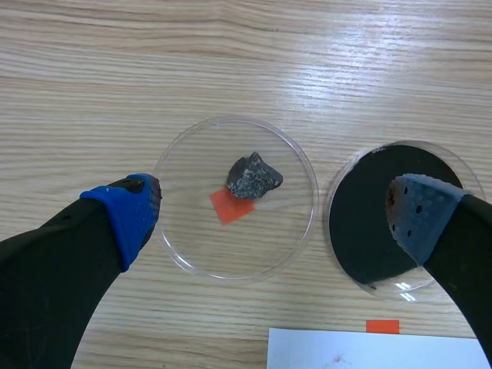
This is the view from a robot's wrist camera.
[INFO] width across the small dark rock at x=251, y=177: 24mm
